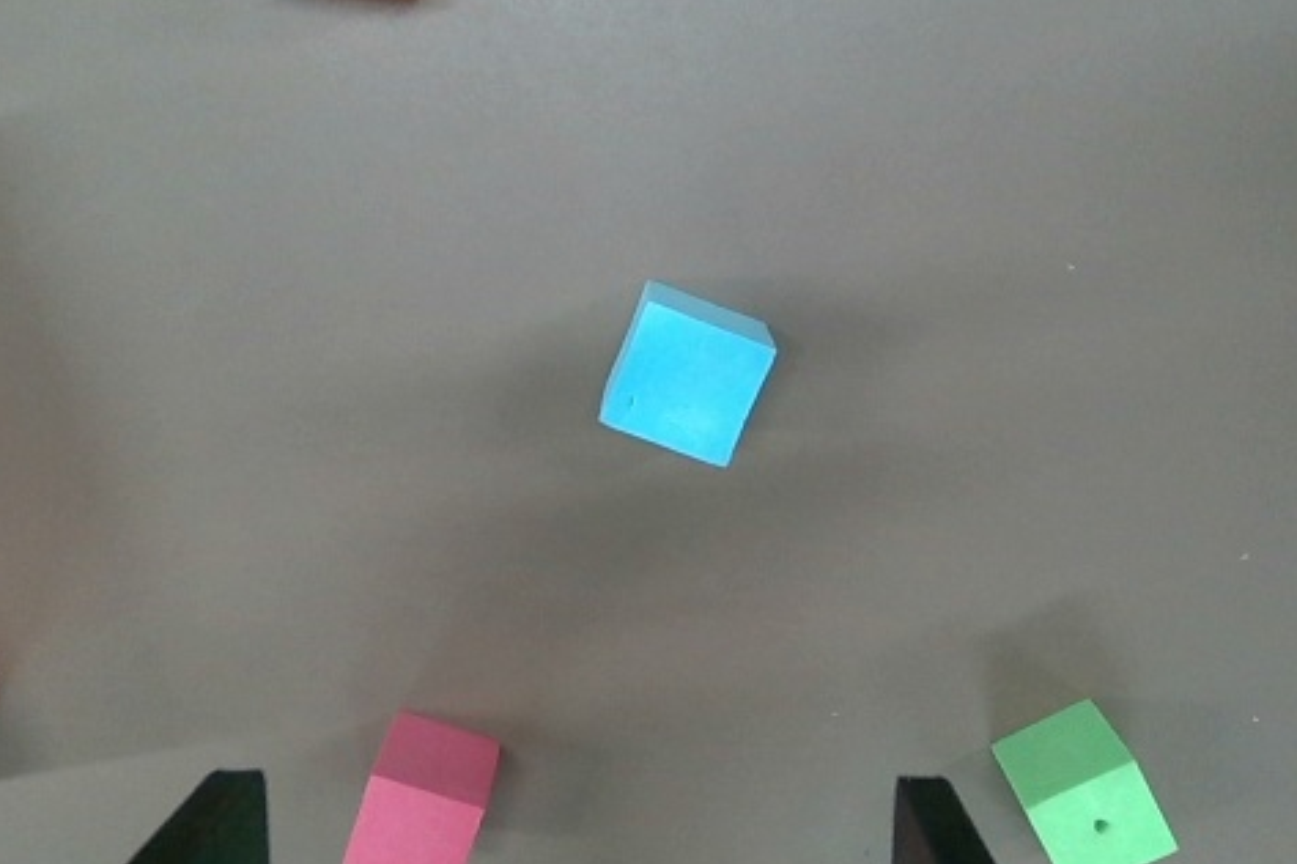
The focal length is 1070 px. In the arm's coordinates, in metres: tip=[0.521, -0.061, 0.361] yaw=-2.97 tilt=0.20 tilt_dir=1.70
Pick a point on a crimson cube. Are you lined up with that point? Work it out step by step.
Crimson cube: at (429, 805)
Where the gripper would land: (633, 341)
Gap right in the picture ≈ -0.108 m
Gap up in the picture ≈ -0.233 m
Picture right, in the arm's axes = (cos(yaw), sin(yaw)) = (cos(-2.97), sin(-2.97)) = (-0.985, -0.171)
Picture up, in the arm's axes = (-sin(yaw), cos(yaw)) = (0.171, -0.985)
Move = gap right × picture right + gap up × picture up = -0.108 × (-0.985, -0.171) + (-0.233) × (0.171, -0.985) = (0.067, 0.248) m
New position = tip + move = (0.521, -0.061) + (0.067, 0.248) = (0.588, 0.187) m
Length of the move = √(0.067² + 0.248²) = 0.257 m
Lined up (within 0.02 m)? 0.257 ≥ 0.02, so no
